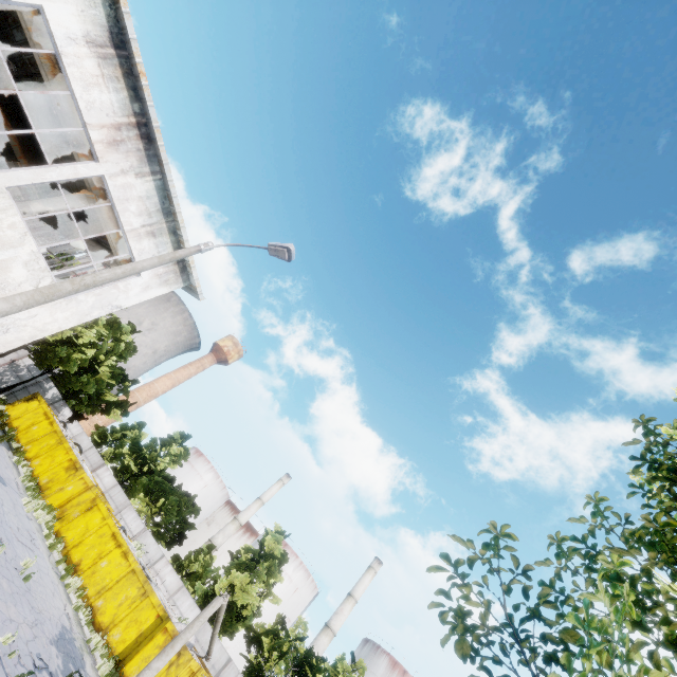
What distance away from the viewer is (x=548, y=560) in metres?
4.69

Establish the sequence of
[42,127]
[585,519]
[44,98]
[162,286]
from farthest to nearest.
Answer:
1. [42,127]
2. [44,98]
3. [162,286]
4. [585,519]

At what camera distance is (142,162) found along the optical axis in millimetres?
12023

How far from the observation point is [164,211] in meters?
13.2

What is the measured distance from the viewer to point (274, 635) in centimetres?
2347

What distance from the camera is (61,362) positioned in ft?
85.0

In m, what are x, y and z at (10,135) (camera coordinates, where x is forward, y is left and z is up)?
(19.66, 19.07, 11.76)

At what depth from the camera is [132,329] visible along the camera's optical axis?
33.1m

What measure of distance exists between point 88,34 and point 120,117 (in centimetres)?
204

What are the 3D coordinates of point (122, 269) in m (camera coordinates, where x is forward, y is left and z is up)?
(8.78, 5.61, 1.80)

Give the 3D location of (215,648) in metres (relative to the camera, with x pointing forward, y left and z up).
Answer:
(21.00, 7.65, -19.26)

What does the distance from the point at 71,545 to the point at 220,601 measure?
10839 mm

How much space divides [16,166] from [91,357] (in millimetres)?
15508

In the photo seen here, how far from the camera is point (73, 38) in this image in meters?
9.62

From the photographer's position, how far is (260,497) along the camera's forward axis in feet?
195

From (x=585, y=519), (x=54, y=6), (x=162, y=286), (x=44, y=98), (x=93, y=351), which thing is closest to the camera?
(x=585, y=519)

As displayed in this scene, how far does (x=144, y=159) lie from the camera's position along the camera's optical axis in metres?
12.0

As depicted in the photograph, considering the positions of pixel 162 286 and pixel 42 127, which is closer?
pixel 162 286

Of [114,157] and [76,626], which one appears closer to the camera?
[114,157]

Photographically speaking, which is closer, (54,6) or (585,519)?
(585,519)

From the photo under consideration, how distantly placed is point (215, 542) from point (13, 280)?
55.4 meters

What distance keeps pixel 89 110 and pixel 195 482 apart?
215ft

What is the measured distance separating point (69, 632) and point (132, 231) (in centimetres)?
1593
